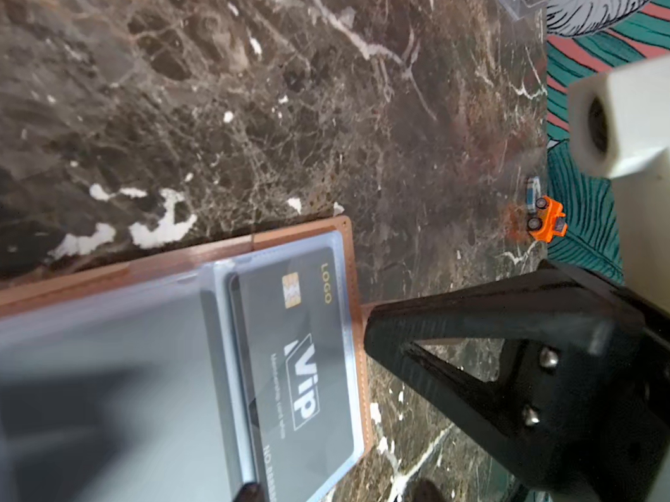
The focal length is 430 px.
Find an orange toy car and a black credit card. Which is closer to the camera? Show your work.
Orange toy car: pixel (546, 224), depth ≈ 46.6 cm
Black credit card: pixel (289, 325), depth ≈ 15.5 cm
Comparison: 15.5 < 46.6
Answer: black credit card
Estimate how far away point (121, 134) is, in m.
0.113
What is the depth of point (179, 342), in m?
0.122
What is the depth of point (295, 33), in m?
0.168
